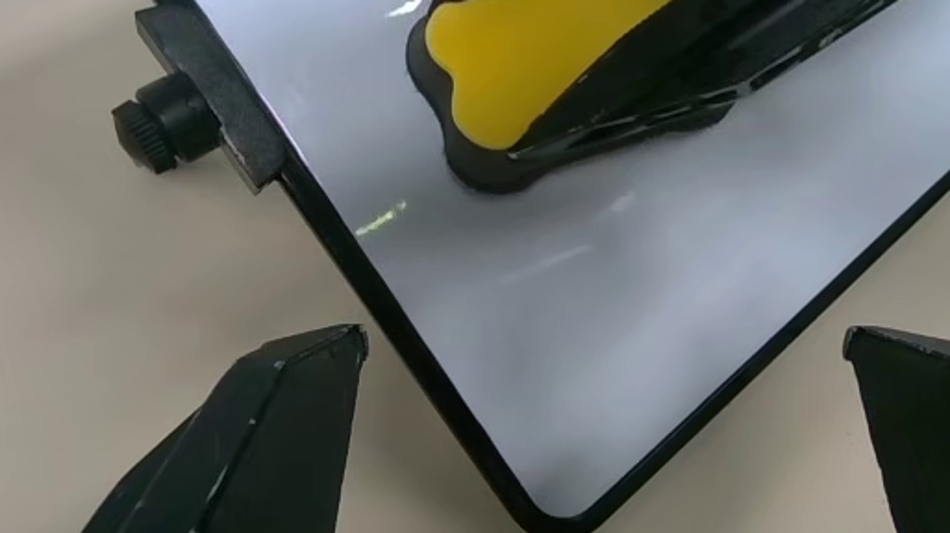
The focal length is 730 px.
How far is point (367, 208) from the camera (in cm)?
12.5
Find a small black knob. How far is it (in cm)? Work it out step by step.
Pixel: (165, 126)
Edges: (126, 149), (205, 102)
Size in pixels = sqrt((205 - 126)^2 + (149 - 102)^2) = 92 px
True size ≈ 1.4 cm
Depth = focal length * true size / size in pixels = 730 * 1.4 / 92 = 11.1 cm
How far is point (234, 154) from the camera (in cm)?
11.4
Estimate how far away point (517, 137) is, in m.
0.12
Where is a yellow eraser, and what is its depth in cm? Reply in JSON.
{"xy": [515, 45], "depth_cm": 12.5}
